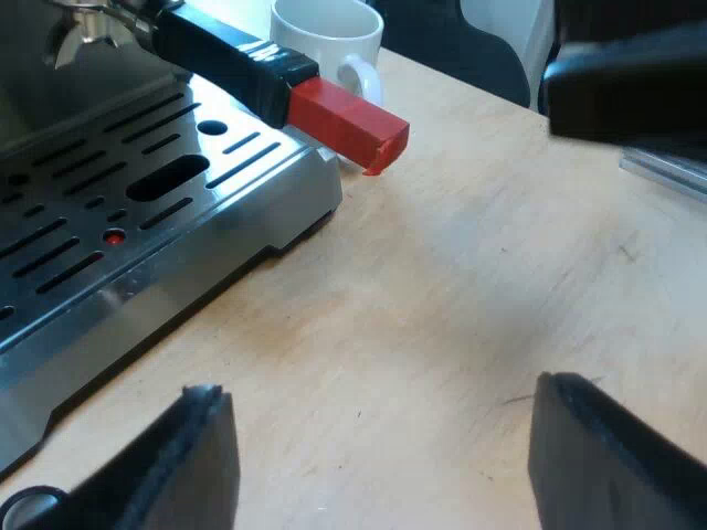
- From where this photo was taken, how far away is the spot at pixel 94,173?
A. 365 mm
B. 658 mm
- A. 365 mm
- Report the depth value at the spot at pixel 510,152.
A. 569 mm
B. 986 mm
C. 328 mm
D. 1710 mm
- A. 569 mm
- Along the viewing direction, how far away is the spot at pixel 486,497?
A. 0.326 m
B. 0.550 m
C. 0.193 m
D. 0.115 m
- A. 0.326 m
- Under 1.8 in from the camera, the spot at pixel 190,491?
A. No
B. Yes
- A. No
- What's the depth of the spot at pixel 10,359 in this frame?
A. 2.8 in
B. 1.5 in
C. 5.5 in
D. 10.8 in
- D. 10.8 in
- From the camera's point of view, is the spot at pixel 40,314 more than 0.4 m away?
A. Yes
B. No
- B. No
